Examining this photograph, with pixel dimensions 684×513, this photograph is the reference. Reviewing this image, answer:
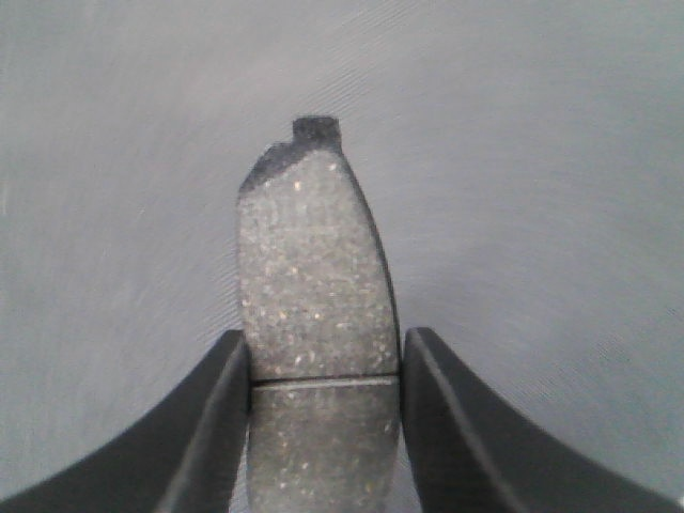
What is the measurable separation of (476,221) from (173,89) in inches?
6.78

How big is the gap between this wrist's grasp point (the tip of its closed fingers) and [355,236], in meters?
0.030

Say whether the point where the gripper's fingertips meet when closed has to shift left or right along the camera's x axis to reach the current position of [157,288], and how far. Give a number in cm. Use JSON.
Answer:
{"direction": "left", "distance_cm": 8.2}

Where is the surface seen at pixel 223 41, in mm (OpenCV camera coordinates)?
(-57, -104, 287)

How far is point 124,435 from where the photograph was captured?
7.4cm

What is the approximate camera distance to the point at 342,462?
0.378 ft

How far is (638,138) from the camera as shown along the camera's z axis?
29.1 cm

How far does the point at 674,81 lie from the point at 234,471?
0.320 metres

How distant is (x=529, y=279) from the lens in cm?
27.0

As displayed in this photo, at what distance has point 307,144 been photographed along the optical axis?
0.129 metres

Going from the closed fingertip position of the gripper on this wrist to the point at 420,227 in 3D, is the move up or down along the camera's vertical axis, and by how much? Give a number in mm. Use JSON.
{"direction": "up", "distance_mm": 33}

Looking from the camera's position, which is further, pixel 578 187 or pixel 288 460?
pixel 578 187

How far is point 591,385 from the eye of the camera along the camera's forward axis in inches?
10.32

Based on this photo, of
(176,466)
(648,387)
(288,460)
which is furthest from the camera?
(648,387)

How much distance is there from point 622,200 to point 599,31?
10.0cm

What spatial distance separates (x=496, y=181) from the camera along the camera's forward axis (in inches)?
11.04

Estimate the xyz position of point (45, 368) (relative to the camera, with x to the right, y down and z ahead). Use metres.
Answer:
(-0.130, 0.062, 0.244)

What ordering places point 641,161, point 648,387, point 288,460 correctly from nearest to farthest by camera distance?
1. point 288,460
2. point 648,387
3. point 641,161

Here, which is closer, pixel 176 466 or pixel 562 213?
pixel 176 466

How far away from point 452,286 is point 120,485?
0.222 meters

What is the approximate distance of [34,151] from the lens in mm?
265

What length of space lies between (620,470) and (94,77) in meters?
0.327

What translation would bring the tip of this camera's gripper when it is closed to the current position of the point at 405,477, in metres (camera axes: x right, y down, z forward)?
(0.035, 0.084, 0.127)

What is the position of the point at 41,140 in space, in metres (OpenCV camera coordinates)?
(-0.144, -0.046, 0.267)

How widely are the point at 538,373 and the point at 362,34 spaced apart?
20.0 cm

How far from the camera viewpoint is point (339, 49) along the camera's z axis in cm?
29.0

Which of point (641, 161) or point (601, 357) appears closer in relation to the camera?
point (601, 357)
